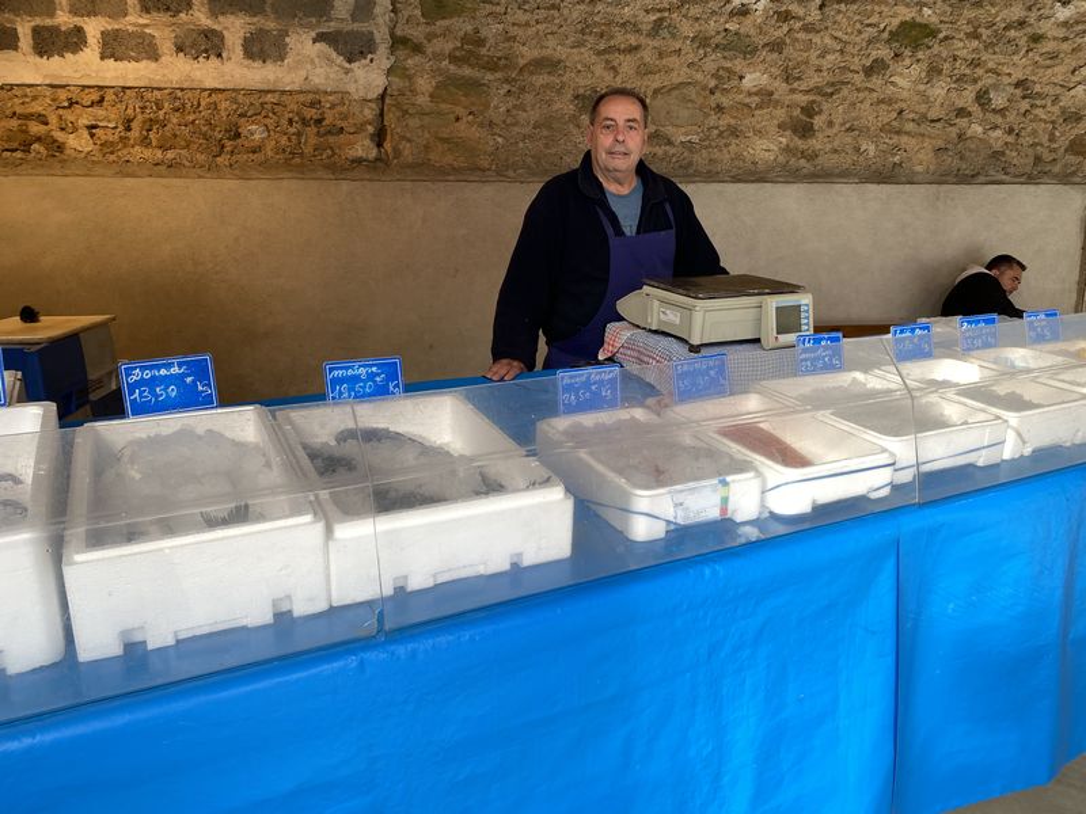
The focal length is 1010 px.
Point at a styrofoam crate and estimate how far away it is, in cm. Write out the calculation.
Pixel: (437, 491)
Endpoints: (296, 453), (570, 532)
Size in pixels = √((570 - 296)² + (532 - 453)²) = 285 px
True size ≈ 42.4 cm
Depth = focal length · true size / size in pixels = 1010 · 42.4 / 285 = 150.3 cm
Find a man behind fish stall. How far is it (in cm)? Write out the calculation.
Pixel: (595, 243)
Endpoints: (508, 379), (646, 105)
Size in pixels = √((646 - 508)² + (379 - 105)²) = 307 px
True size ≈ 83.1 cm
Depth = focal length · true size / size in pixels = 1010 · 83.1 / 307 = 273.4 cm
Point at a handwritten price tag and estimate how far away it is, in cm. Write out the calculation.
Pixel: (169, 385)
Endpoints: (121, 390), (213, 380)
Size in pixels = √((213 - 121)² + (390 - 380)²) = 93 px
True size ≈ 15.8 cm
Depth = focal length · true size / size in pixels = 1010 · 15.8 / 93 = 171.6 cm
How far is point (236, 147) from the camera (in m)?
3.642
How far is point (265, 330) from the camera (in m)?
3.862
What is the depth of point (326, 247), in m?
3.841
